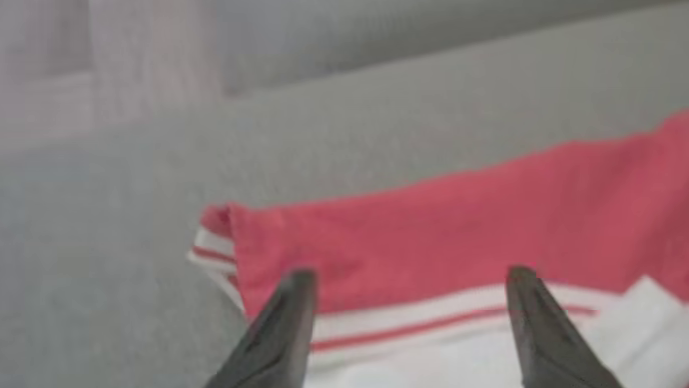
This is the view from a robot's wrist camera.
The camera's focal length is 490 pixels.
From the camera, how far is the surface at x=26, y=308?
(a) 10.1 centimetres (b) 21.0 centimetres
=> b
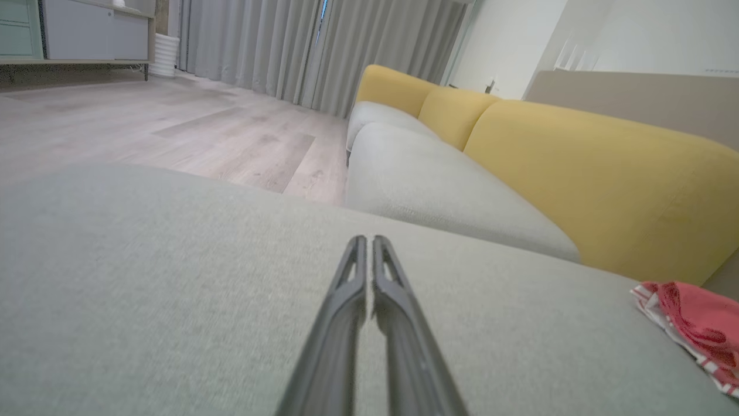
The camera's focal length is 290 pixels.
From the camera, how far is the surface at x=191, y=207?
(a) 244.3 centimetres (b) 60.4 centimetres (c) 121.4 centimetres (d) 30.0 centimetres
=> d
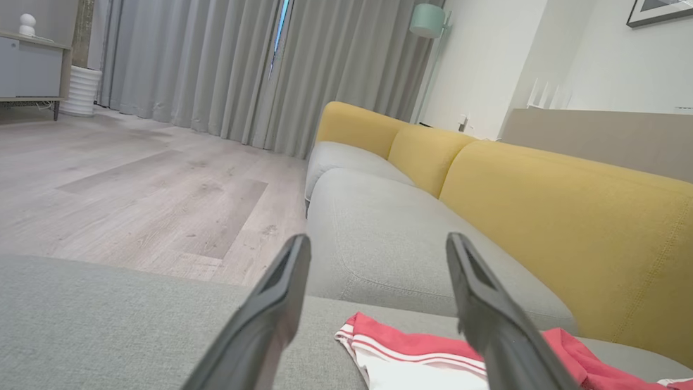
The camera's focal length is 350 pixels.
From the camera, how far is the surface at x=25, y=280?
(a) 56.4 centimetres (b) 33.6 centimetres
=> b
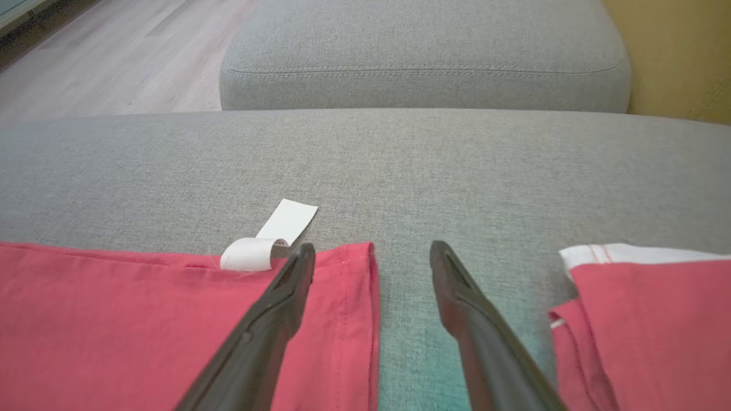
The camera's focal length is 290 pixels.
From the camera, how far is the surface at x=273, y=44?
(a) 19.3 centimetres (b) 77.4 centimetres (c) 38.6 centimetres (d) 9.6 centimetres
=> c
